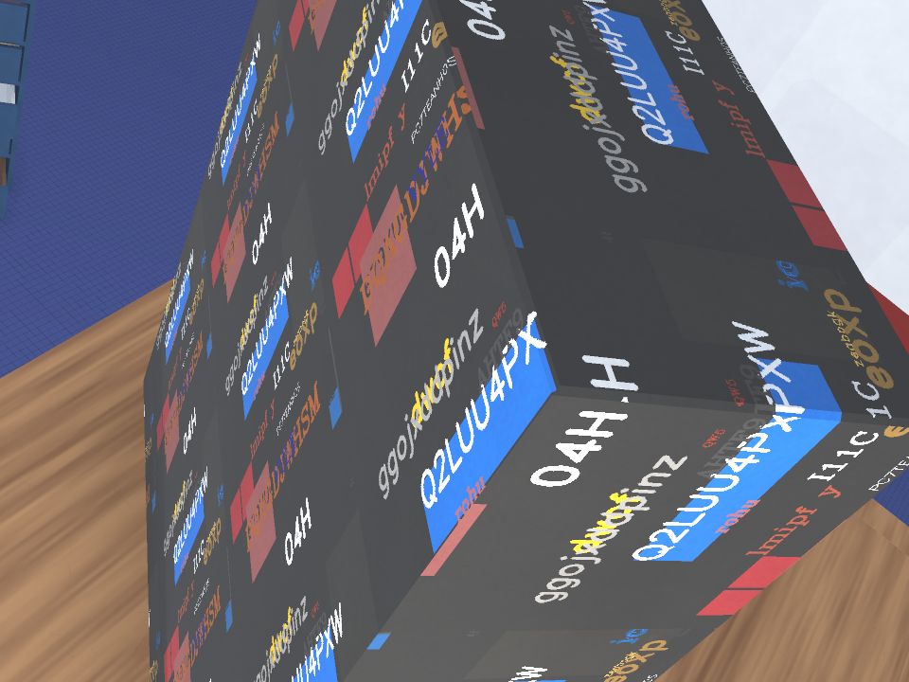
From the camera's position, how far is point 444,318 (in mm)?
141

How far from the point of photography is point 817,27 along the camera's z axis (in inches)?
105.93

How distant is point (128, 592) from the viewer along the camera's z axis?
31.7cm

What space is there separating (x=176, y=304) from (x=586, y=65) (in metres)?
0.193

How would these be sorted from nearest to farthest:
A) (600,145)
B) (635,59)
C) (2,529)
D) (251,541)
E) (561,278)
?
(561,278) < (600,145) < (635,59) < (251,541) < (2,529)

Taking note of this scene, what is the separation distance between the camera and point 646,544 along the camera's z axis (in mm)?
146

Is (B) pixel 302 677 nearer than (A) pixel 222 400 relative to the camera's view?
Yes

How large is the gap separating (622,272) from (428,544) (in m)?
0.043

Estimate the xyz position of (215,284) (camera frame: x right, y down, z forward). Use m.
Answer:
(-0.061, -0.014, 0.275)

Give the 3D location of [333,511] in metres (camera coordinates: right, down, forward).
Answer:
(-0.019, 0.027, 0.174)

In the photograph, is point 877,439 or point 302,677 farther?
point 302,677

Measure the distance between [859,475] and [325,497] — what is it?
8.3 centimetres

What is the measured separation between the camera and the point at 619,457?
12.7cm

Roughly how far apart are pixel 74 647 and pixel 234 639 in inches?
3.99

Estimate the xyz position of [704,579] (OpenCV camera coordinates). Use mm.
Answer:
(37, 35, 159)

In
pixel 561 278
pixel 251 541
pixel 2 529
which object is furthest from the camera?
pixel 2 529

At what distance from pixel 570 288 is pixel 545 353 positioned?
0.012 metres

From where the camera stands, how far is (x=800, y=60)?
108.29 inches

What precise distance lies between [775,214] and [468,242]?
0.159ft

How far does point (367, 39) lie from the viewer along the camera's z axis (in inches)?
7.17

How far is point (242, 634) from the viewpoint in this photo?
0.217 metres

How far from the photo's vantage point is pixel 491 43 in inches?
6.13
